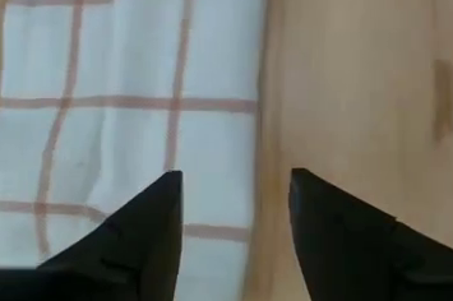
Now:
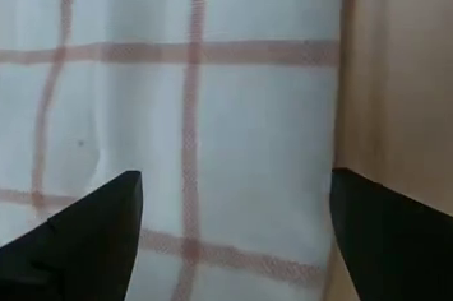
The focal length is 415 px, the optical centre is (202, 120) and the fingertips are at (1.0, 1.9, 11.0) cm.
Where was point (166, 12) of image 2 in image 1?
[157, 77]
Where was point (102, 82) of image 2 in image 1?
[112, 120]
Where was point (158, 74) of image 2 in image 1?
[150, 116]
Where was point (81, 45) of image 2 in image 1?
[83, 97]
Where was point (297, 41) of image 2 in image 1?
[238, 100]
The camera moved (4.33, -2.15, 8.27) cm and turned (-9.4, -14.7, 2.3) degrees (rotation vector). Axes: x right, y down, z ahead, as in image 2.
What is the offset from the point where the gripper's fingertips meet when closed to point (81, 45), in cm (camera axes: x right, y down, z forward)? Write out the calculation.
Match in image 1: (83, 97)
Lens distortion: small
Corrected for the turn = (83, 97) rotated by (9.4, 14.7, -2.3) degrees = (189, 32)
Disparity in x = 189 - 81 = 108 px
Pixels from centre = 189 - 202 = -13 px
Depth = (focal length · move right - pixels from centre · move ahead) / disparity = (415 · 4.33 - (-13) · 8.27) / 108 = (1796.95 - (-107.51)) / 108 = 1904.46 / 108 = 17.6 cm
Right of the camera = (x - centre x) · depth / focal length = (81 - 202) · 17.6 / 415 = -5.1 cm
Down from the camera = (y - centre y) · depth / focal length = (45 - 120) · 17.6 / 415 = -3.2 cm
From the fingertips = (right, down, depth) - fingertips = (-5.1, -3.2, 17.6) - (1.0, 1.9, 11.0) = (-6.1, -5.1, 6.6) cm
Would the fingertips close on that exact spot? no
